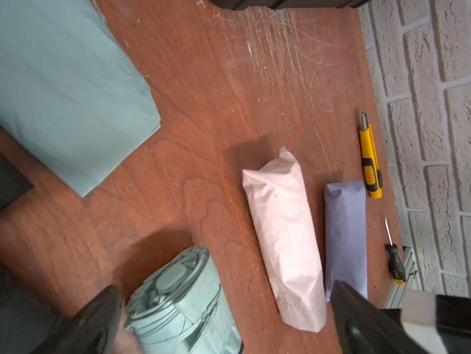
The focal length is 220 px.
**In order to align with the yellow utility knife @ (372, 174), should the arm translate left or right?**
right

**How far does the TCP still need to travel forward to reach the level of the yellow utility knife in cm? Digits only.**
29.1

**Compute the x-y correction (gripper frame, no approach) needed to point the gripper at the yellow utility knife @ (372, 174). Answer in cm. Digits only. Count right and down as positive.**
[26.7, 10.7]

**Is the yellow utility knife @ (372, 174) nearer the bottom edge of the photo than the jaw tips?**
no

